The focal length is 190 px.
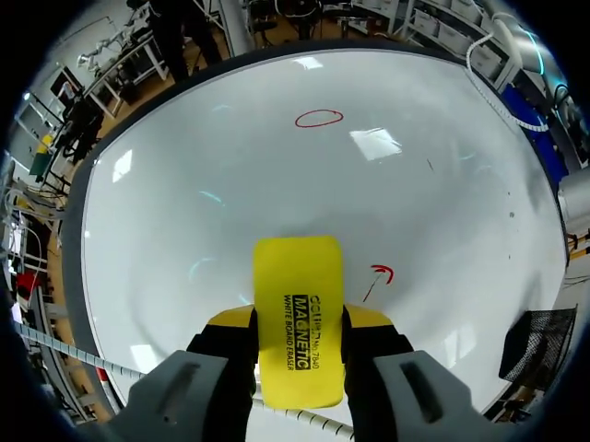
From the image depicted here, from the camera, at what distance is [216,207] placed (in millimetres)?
144

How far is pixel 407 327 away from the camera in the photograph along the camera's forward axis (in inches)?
4.41

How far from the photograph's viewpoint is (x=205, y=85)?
0.650 feet

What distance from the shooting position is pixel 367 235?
0.132 m

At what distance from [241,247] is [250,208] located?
3.0cm

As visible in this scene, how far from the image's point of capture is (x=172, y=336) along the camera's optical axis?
117 mm

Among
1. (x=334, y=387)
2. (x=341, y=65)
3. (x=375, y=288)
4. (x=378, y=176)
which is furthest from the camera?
(x=341, y=65)

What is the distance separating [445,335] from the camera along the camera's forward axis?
106 mm

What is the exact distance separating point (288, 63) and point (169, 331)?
0.337 m

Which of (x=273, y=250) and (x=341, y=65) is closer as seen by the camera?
(x=273, y=250)

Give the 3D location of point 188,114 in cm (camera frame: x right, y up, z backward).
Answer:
(-13.7, 13.6, -18.1)

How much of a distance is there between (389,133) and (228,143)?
153mm

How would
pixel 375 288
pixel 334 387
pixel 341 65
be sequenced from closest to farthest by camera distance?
pixel 334 387, pixel 375 288, pixel 341 65

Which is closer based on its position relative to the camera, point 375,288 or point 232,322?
point 232,322

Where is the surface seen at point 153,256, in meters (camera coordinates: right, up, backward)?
(-0.131, -0.028, -0.136)

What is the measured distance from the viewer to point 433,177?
5.59 inches

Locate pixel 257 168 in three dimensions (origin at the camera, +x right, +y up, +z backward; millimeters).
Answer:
(-34, 47, -151)

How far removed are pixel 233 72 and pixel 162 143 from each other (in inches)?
5.57

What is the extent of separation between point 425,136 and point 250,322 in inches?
8.58

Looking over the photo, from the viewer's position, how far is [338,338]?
8.5 cm

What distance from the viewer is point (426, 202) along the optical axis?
136 mm

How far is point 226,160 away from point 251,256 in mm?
88

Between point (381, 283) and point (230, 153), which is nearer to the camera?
point (381, 283)
